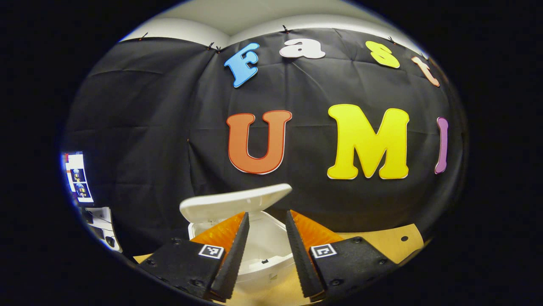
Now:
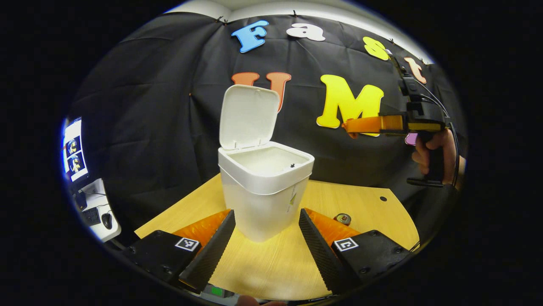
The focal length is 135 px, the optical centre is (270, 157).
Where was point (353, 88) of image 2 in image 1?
[371, 117]
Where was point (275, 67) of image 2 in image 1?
[272, 103]
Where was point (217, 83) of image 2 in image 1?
[214, 127]
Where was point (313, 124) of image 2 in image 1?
[324, 178]
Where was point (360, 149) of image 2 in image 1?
[385, 198]
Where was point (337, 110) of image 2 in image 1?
[353, 154]
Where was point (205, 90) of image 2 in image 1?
[202, 136]
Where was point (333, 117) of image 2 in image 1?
[349, 165]
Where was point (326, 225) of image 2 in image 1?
on the gripper
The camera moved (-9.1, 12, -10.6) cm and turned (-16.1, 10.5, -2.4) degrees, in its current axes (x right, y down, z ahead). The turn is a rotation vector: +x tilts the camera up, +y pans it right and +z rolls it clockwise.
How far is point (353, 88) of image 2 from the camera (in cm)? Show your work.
In image 1: (371, 117)
Lens distortion: too large to triangulate
Estimated depth ≈ 47.7 cm
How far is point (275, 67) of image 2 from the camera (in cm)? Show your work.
In image 1: (272, 103)
Lens distortion: too large to triangulate
Estimated depth ≈ 53.7 cm
